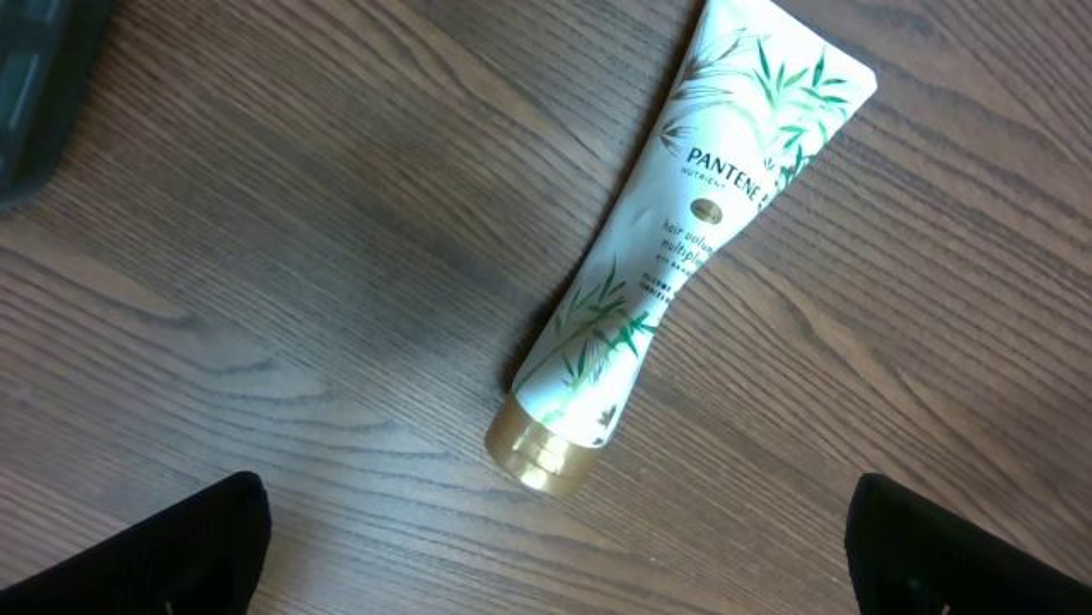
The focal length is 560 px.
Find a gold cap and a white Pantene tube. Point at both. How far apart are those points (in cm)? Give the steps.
Gold cap: pixel (551, 463), depth ≈ 22.6 cm
White Pantene tube: pixel (768, 91), depth ≈ 20.7 cm
Difference in the image plane ≈ 16.6 cm
Depth difference = 22.6 - 20.7 = 1.9 cm
Total distance = √(difference in the image plane² + depth difference²) = √(16.6² + 1.9²) = 16.7 cm
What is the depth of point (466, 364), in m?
0.26
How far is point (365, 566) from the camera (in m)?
0.30
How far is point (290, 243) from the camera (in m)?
0.24
